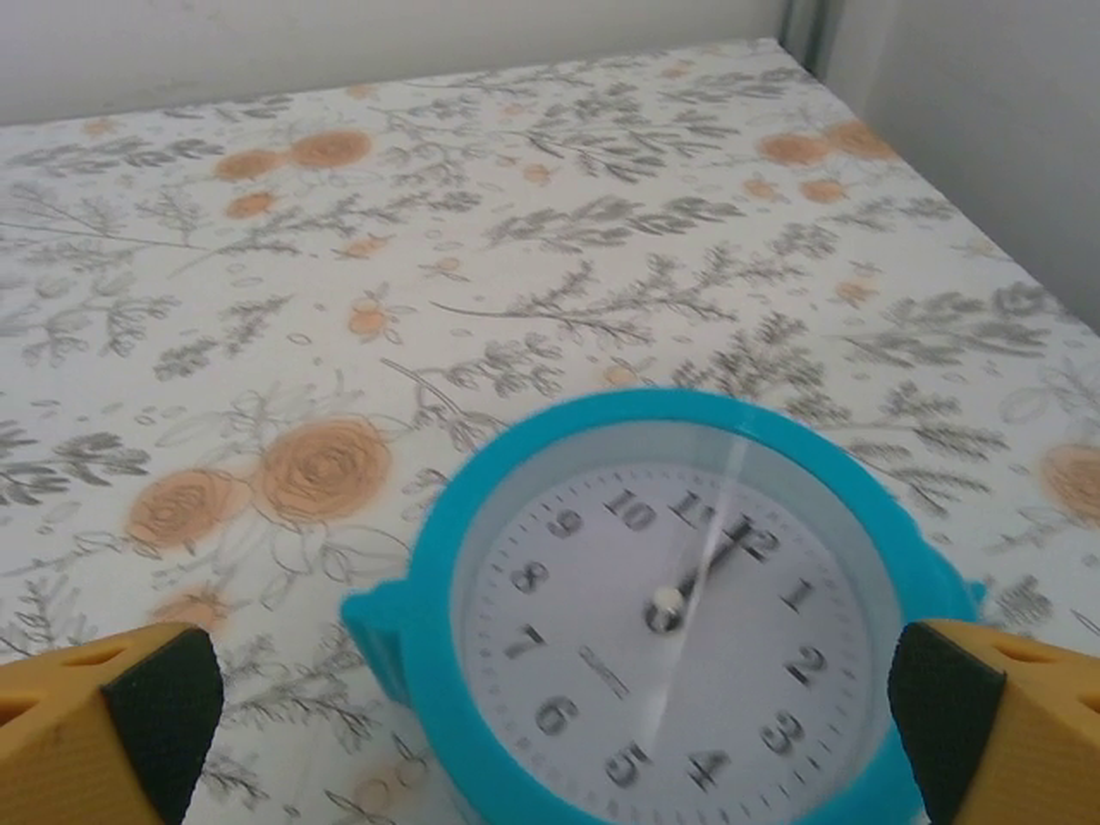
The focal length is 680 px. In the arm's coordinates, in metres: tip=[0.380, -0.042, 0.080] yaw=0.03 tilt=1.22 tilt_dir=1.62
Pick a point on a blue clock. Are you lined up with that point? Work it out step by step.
Blue clock: at (662, 600)
Where the gripper would land if it went straight down: (567, 751)
Error right in the picture ~ 0.020 m
Error up in the picture ~ 0.027 m
Picture right, in the arm's axes = (cos(yaw), sin(yaw)) = (cos(0.03), sin(0.03)) = (1.000, 0.030)
Picture up, in the arm's axes = (-sin(yaw), cos(yaw)) = (-0.030, 1.000)
Move = error right * picture right + error up * picture up = 0.020 * (1.000, 0.030) + 0.027 * (-0.030, 1.000) = (0.019, 0.028) m
Target = tip + move = (0.380, -0.042) + (0.019, 0.028) = (0.399, -0.014) m
Length of the move = sqrt(0.019**2 + 0.028**2) = 0.034 m
Lined up (within 0.02 m)? 0.034 >= 0.02, so no
